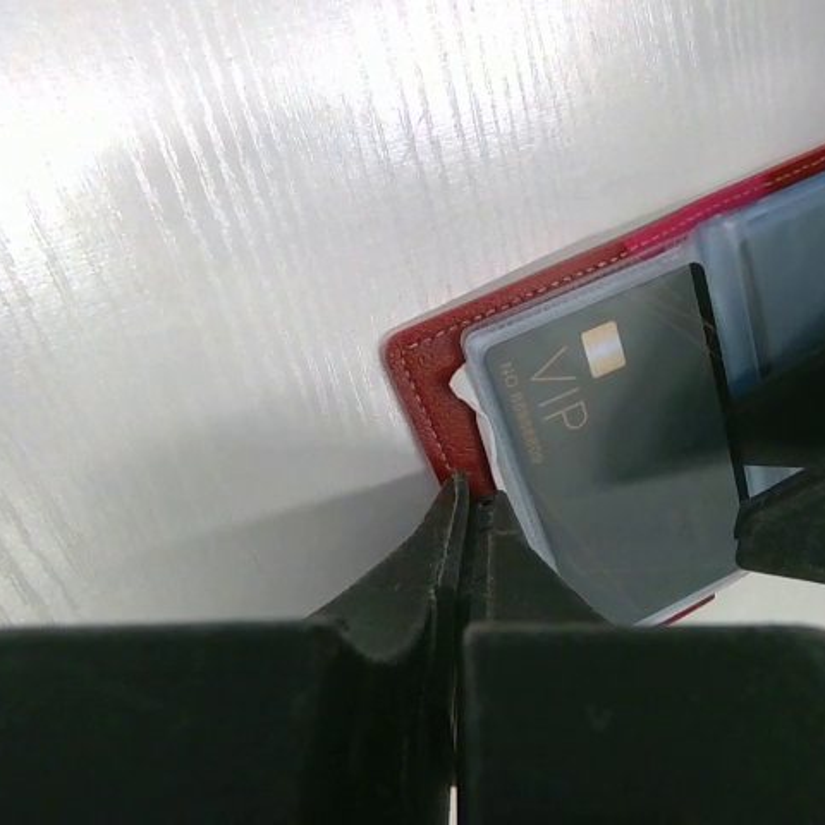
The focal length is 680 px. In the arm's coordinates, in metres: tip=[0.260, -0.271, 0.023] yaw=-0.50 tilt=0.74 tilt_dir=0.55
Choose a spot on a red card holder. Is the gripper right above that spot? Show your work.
Red card holder: at (425, 356)
Going straight down, the gripper lands at: (470, 494)
Offset right in the picture ~ -0.012 m
Offset up in the picture ~ 0.034 m
Picture right, in the arm's axes = (cos(yaw), sin(yaw)) = (cos(-0.50), sin(-0.50)) = (0.878, -0.479)
Picture up, in the arm's axes = (-sin(yaw), cos(yaw)) = (0.479, 0.878)
Move = offset right * picture right + offset up * picture up = -0.012 * (0.878, -0.479) + 0.034 * (0.479, 0.878) = (0.006, 0.036) m
Target = tip + move = (0.260, -0.271) + (0.006, 0.036) = (0.266, -0.235) m
Length of the move = sqrt(0.006**2 + 0.036**2) = 0.036 m
Lined up (within 0.02 m)? 0.036 >= 0.02, so no
